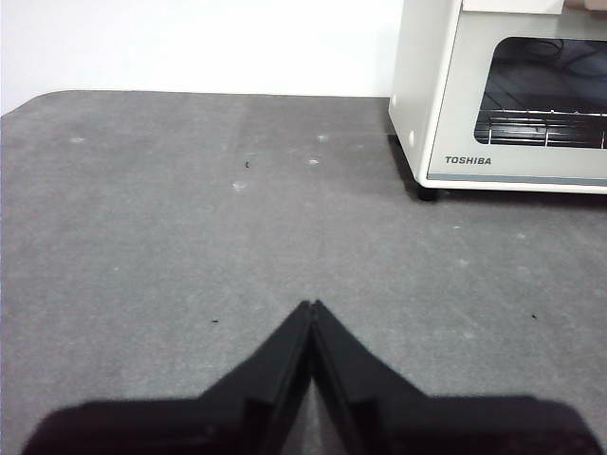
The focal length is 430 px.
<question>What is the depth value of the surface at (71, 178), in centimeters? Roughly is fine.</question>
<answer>43 cm</answer>
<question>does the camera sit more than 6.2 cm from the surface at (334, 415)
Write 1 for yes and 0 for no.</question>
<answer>1</answer>
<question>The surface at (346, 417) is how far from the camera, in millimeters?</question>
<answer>74 mm</answer>
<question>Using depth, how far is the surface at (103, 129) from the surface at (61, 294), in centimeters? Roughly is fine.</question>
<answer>32 cm</answer>
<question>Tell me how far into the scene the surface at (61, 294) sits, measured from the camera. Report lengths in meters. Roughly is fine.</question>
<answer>0.30 m</answer>
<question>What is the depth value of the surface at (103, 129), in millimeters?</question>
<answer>547 mm</answer>
